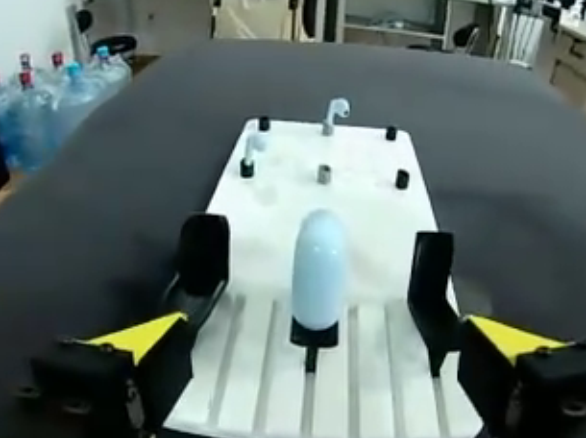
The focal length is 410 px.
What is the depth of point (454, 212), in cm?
29.8
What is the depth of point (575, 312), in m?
0.21
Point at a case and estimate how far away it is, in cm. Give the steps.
Position in the image: (319, 271)
Endpoints: (316, 331), (324, 211)
Size in pixels = √((324 − 316)² + (331 − 211)²) = 120 px
Real size ≈ 5.4 cm
Depth = focal length × real size / size in pixels = 410 × 5.4 / 120 = 18.4 cm
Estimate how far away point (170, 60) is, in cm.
59.6
